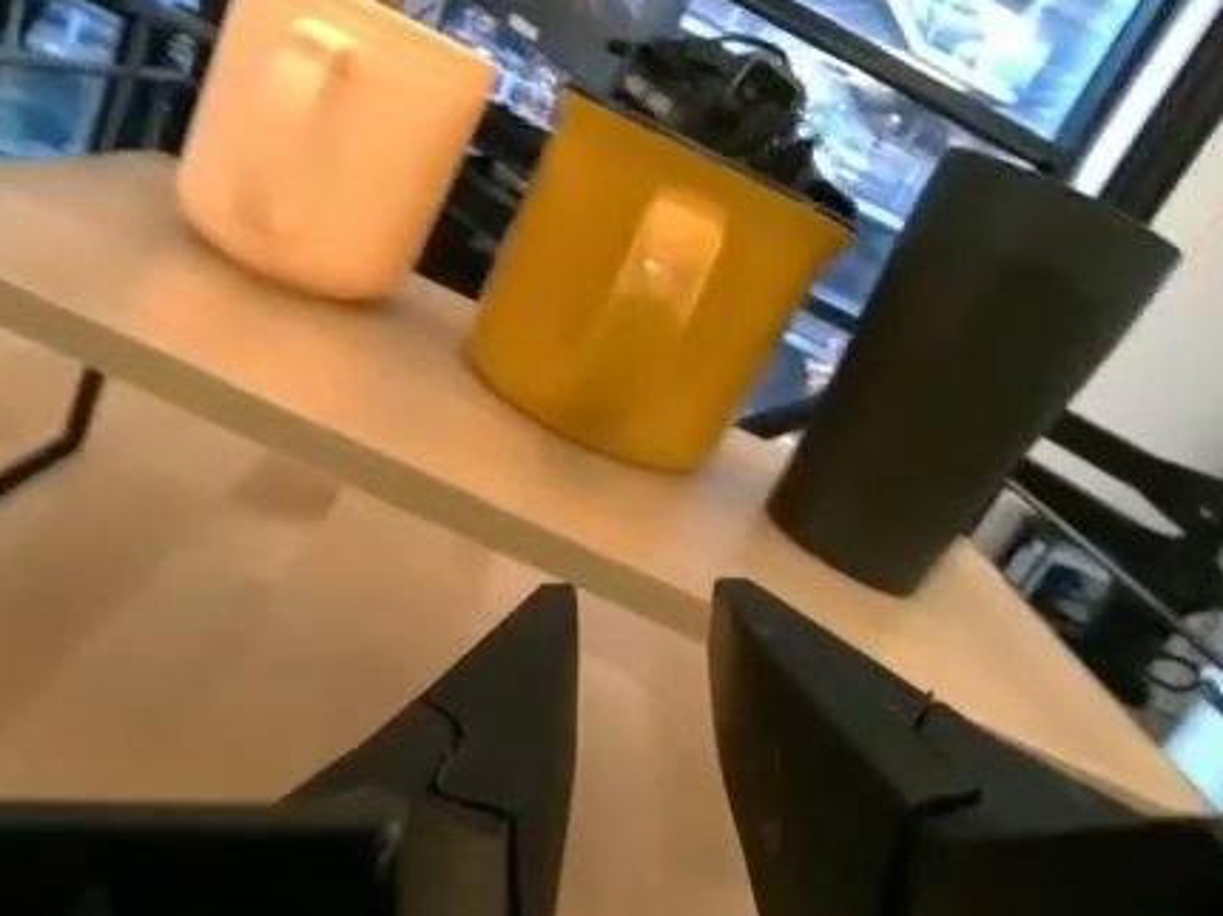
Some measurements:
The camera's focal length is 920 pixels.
Prompt: If this photo were flipped top-to-bottom, would the handle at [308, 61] appear to the left or right of the black cup?
1: right
2: left
Response: 2

Prompt: After a horizontal flip of the picture, which one should I tell a viewer is the leftmost, the yellow mug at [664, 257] or the handle?
1: the handle
2: the yellow mug
Response: 2

Prompt: Sliding the black cup away from the yellow mug? Push it left or right, as the camera sees it?
1: right
2: left
Response: 1

